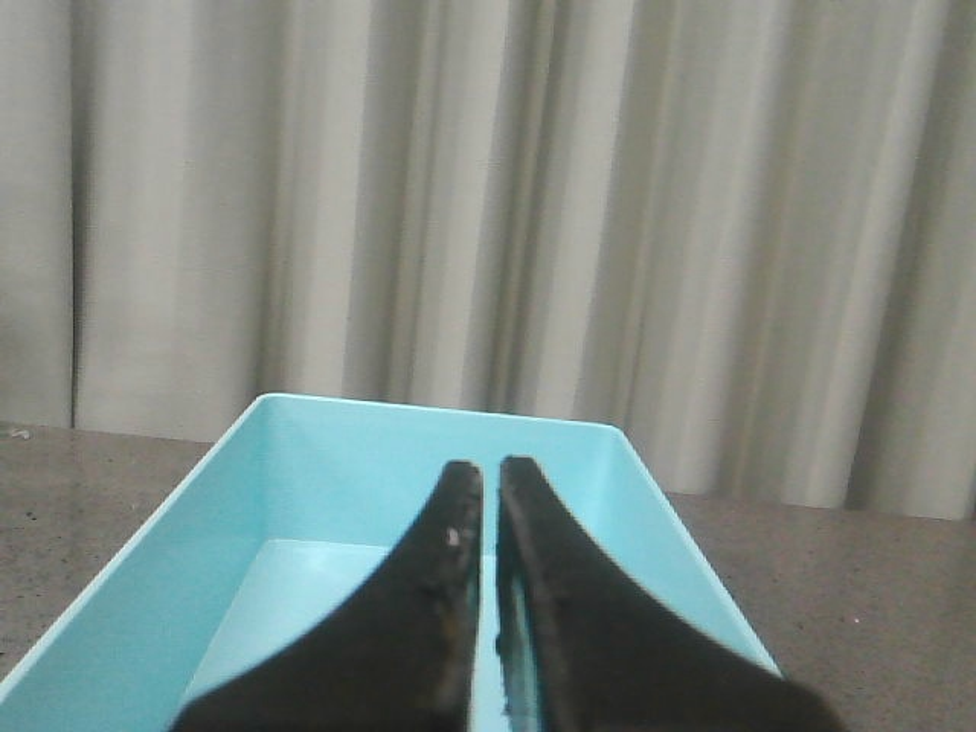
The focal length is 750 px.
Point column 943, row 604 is 0.000 m above the table.
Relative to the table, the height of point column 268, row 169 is 0.242 m.
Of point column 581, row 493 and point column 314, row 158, point column 581, row 493 is lower.
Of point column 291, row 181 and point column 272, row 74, point column 291, row 181 is lower.
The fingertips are 0.201 m off the table.
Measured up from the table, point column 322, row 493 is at 0.040 m.
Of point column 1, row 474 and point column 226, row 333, point column 226, row 333 is higher.
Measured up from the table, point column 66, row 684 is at 0.083 m.
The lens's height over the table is 0.256 m.
